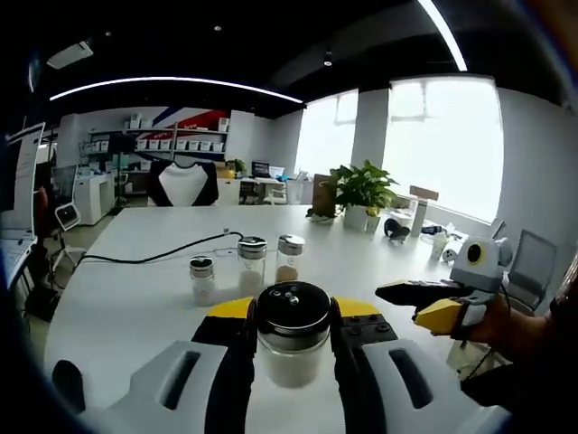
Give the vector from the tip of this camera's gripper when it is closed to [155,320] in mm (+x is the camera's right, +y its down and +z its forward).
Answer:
(-239, 132, 101)

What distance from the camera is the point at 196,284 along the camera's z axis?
29.0 centimetres

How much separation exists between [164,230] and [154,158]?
4.593m

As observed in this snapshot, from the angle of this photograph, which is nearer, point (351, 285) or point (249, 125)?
point (351, 285)

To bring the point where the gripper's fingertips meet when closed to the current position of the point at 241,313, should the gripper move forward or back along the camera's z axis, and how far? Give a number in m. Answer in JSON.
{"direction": "back", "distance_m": 0.041}

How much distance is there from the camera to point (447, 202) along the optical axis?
5.775ft

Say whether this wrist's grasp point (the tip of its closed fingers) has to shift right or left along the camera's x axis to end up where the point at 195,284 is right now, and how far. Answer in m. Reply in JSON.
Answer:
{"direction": "left", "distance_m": 0.175}

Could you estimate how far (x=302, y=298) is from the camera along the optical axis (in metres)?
0.109

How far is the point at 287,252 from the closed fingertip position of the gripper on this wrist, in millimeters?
242

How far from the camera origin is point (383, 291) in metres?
0.172

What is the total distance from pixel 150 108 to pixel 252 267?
18.516 feet

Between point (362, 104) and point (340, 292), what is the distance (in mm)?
3186

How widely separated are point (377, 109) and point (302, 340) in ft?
10.421

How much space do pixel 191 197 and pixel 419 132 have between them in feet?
8.829

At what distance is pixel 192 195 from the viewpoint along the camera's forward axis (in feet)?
3.400

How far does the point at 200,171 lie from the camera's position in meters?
1.079

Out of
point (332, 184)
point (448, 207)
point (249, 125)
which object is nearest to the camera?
point (332, 184)

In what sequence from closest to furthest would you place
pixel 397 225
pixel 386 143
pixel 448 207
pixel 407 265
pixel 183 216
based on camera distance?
pixel 407 265
pixel 183 216
pixel 397 225
pixel 448 207
pixel 386 143

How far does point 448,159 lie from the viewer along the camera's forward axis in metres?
1.691

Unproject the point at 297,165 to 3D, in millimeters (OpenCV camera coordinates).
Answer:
(59, -1181, 4350)

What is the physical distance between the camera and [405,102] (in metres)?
2.069

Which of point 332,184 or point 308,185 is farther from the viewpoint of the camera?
point 308,185

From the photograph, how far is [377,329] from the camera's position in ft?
0.213

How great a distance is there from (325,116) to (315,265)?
12.246 ft

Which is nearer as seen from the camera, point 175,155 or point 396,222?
point 396,222

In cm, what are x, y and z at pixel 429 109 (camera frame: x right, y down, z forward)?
(180.5, -141.7, 177.8)

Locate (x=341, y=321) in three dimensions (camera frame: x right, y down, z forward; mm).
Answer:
(22, 50, 78)
